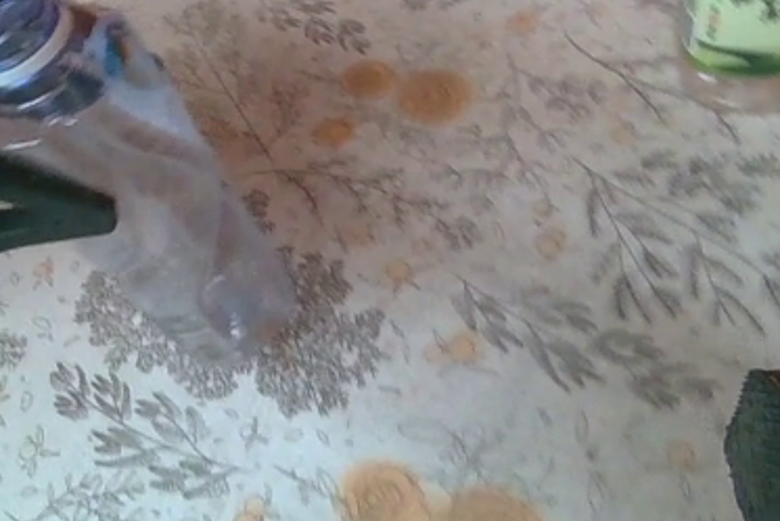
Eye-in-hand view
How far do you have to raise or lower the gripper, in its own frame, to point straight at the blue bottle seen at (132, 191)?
1.9 in down.

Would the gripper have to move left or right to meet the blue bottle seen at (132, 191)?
Left.

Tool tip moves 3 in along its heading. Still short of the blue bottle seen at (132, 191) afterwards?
yes

